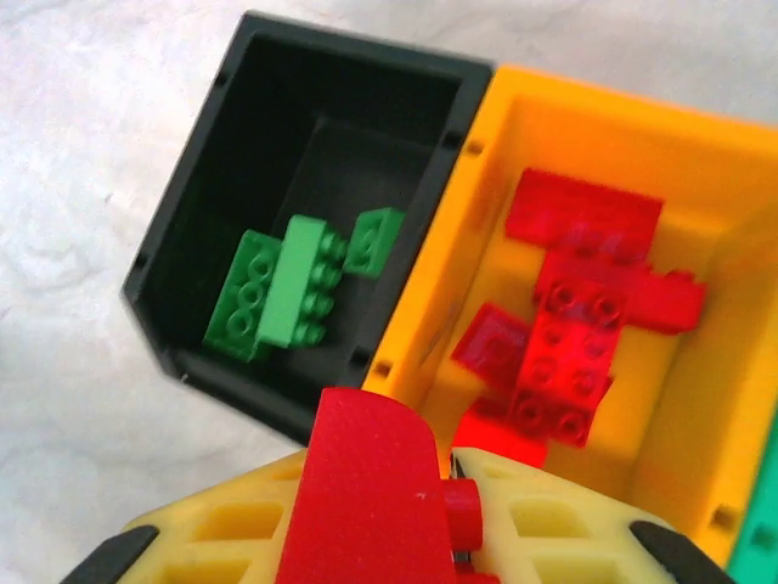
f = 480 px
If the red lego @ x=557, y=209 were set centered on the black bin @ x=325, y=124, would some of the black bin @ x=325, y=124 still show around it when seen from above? Yes
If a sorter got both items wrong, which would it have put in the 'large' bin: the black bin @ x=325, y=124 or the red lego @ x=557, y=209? The red lego
